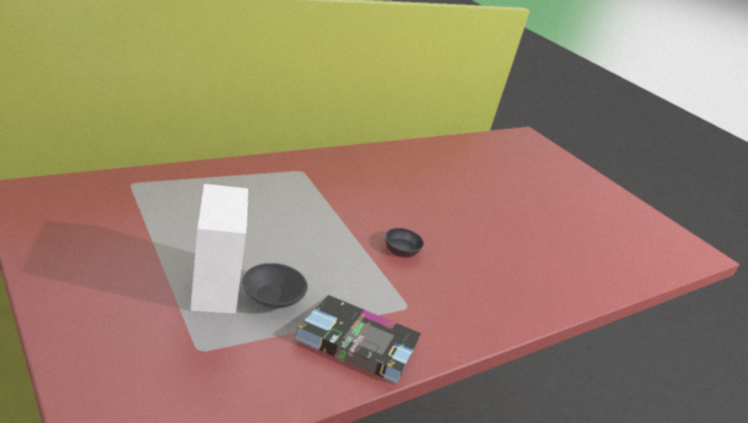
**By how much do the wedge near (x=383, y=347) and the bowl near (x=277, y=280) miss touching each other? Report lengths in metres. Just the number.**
0.022

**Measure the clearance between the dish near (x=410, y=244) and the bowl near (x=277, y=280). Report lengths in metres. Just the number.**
0.179

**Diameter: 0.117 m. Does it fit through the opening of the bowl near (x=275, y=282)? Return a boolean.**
False

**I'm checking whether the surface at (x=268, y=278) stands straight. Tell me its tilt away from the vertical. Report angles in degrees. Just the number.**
49

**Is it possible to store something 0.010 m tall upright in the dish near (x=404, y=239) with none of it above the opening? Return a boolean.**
True

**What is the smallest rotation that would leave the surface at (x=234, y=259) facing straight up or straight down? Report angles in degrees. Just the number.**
90

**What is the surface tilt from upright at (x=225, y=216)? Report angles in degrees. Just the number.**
90

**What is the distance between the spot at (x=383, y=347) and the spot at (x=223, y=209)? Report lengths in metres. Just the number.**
0.267

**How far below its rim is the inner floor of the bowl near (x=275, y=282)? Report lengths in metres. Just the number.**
0.022

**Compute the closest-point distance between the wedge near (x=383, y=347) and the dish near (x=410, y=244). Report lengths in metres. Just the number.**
0.145

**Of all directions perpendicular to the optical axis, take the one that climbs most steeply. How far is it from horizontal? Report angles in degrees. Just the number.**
59

